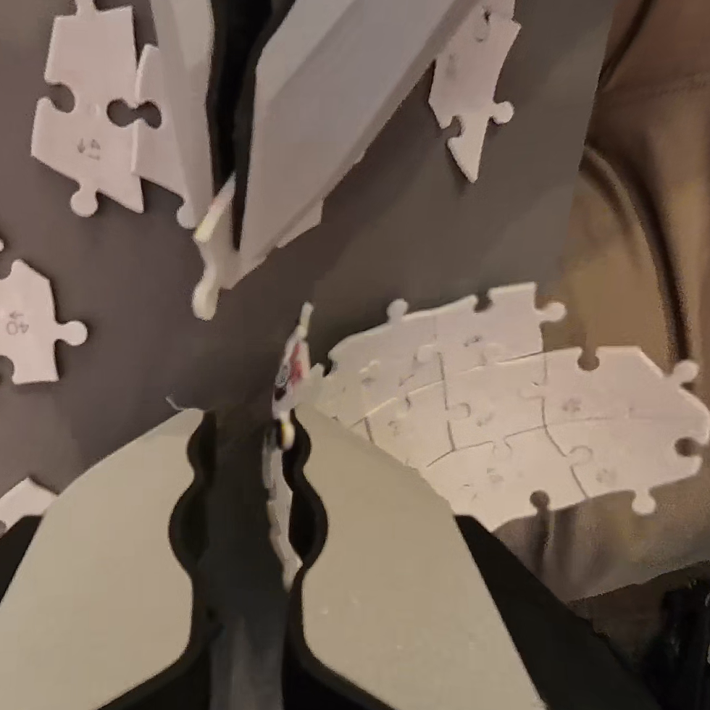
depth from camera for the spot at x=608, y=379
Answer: About 17.0 cm.
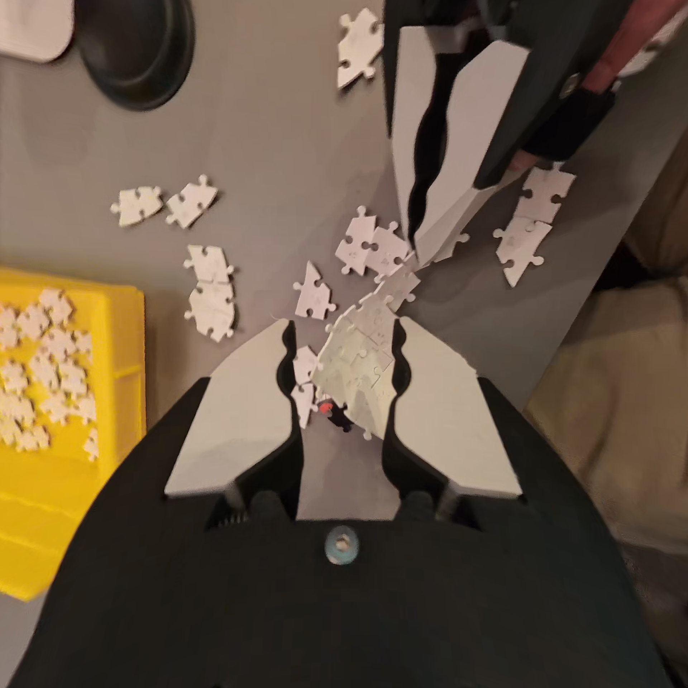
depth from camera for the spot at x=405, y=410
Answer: About 7.9 cm.
